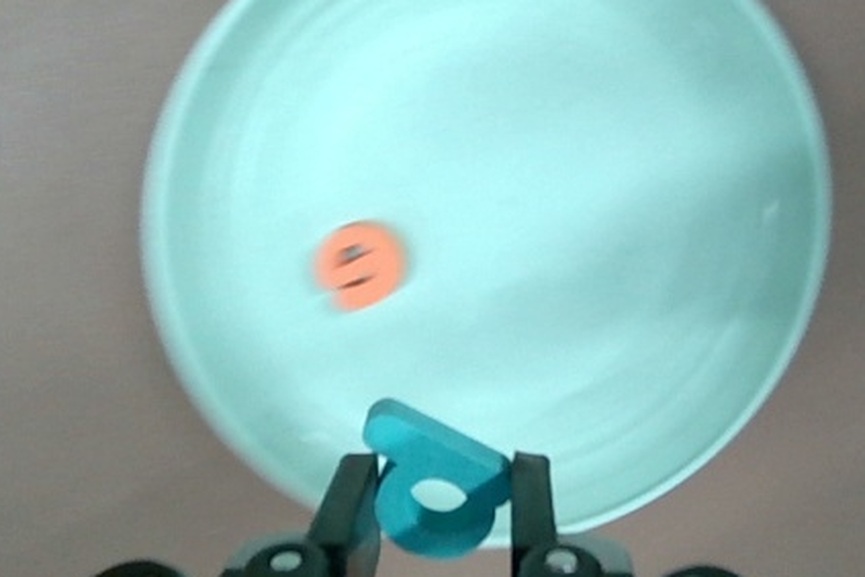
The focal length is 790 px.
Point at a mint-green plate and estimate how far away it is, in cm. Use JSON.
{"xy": [510, 74], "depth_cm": 24.2}
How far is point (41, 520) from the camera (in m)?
0.261
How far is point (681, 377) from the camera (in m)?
0.265
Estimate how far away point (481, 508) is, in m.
0.150
